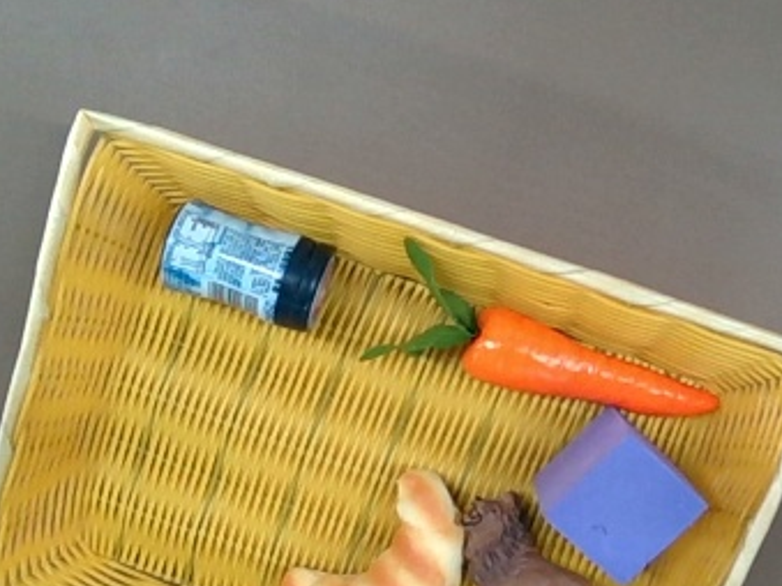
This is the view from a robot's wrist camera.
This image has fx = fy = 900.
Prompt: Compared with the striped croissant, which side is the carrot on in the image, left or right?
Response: right

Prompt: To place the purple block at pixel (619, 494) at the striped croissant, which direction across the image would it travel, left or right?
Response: left

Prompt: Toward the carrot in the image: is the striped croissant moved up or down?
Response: up

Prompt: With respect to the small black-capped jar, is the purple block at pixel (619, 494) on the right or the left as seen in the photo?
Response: right

